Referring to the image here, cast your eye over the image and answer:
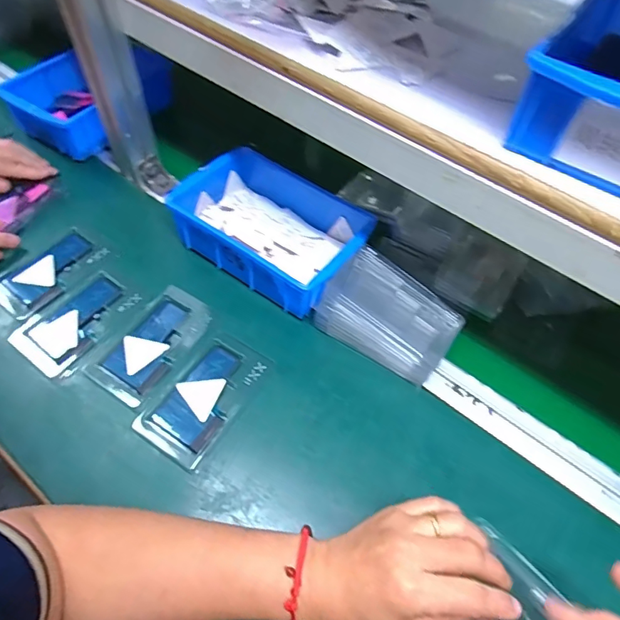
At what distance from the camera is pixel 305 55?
376 mm

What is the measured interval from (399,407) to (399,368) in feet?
0.123

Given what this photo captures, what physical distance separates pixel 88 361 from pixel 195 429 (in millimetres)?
134

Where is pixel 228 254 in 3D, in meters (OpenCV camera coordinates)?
(-0.087, -0.059, 0.502)

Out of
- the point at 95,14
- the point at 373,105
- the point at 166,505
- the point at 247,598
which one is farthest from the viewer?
the point at 95,14

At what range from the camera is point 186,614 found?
0.319 metres

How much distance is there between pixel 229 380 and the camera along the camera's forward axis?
1.508ft

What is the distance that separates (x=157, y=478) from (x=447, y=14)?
469 mm

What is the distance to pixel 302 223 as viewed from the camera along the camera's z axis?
0.567 meters

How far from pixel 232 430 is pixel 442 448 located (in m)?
0.194

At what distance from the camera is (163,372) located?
0.463 metres

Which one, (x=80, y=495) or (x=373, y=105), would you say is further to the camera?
(x=80, y=495)

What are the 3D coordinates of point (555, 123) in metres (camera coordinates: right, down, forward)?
(0.152, -0.116, 0.292)

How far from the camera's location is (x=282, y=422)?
438 millimetres

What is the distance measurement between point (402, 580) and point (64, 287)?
0.436 metres

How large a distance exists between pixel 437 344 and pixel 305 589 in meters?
0.247

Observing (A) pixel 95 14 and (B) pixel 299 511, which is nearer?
(B) pixel 299 511

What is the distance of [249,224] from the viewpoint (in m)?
0.530

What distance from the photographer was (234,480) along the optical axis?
41.3cm

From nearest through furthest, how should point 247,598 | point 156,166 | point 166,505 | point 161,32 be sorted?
1. point 247,598
2. point 166,505
3. point 161,32
4. point 156,166

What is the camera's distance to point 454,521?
1.046 feet

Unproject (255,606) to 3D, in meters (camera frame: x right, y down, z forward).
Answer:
(-0.036, 0.196, 0.313)

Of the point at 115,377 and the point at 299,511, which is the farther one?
the point at 115,377
